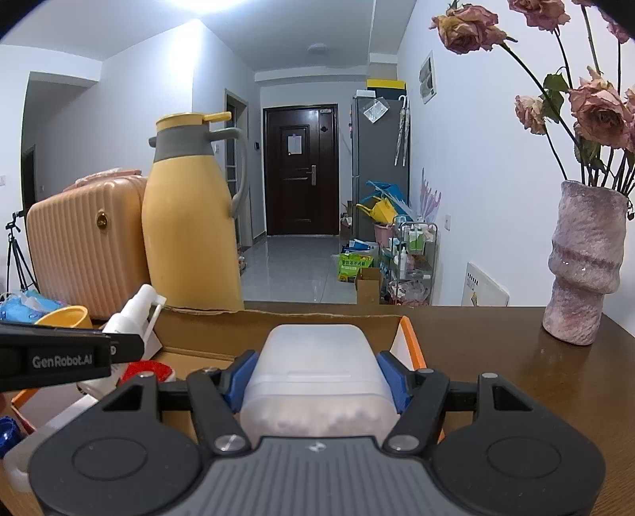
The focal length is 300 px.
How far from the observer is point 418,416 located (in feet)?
0.220

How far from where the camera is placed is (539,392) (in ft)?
0.831

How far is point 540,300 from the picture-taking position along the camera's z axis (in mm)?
709

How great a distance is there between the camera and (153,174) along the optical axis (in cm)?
34.1

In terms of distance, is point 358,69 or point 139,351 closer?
point 139,351

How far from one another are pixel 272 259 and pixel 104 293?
320.8 cm

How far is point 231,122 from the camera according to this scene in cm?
330.6

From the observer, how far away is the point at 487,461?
0.045 meters

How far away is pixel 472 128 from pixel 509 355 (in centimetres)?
124.8

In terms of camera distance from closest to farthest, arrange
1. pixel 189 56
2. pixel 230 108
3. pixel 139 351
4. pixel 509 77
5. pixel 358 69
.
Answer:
1. pixel 139 351
2. pixel 509 77
3. pixel 189 56
4. pixel 230 108
5. pixel 358 69

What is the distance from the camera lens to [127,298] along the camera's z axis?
15.03 inches

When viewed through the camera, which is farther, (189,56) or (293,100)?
(293,100)

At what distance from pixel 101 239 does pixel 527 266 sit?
109.8 centimetres

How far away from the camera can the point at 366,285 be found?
2013 millimetres

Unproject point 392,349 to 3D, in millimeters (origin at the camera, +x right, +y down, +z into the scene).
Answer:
(78, 66, 303)

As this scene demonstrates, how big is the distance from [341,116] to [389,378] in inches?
178.76

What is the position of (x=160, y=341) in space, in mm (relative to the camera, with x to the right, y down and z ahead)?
(-210, 72, 348)

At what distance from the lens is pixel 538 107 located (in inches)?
11.23

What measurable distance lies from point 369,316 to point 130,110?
323.6 cm

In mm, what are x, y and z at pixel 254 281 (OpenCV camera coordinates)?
(-649, -52, 2927)

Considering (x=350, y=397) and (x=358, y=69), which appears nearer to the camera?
(x=350, y=397)

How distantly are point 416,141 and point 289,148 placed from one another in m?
2.437

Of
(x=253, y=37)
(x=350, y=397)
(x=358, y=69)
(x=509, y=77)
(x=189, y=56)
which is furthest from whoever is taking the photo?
(x=358, y=69)
